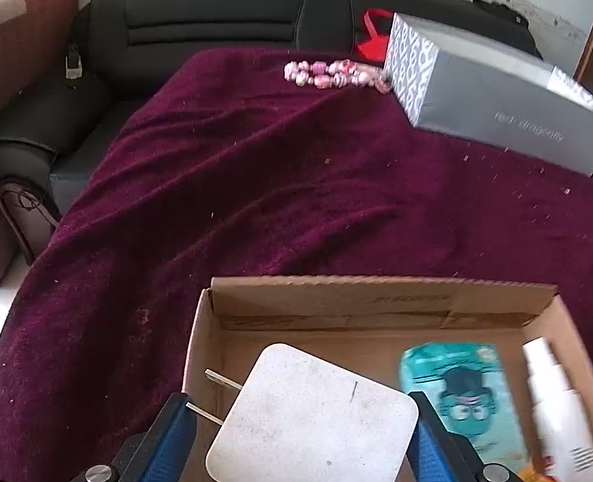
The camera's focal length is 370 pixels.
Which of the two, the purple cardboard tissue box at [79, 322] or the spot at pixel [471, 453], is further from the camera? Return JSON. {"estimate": null}
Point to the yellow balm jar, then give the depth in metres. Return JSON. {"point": null, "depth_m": null}
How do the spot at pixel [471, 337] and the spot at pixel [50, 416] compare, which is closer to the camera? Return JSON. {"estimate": "spot at pixel [50, 416]"}
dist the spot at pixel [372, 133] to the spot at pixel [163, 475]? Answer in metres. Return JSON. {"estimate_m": 0.334}
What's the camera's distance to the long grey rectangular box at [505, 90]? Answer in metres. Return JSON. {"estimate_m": 0.326}
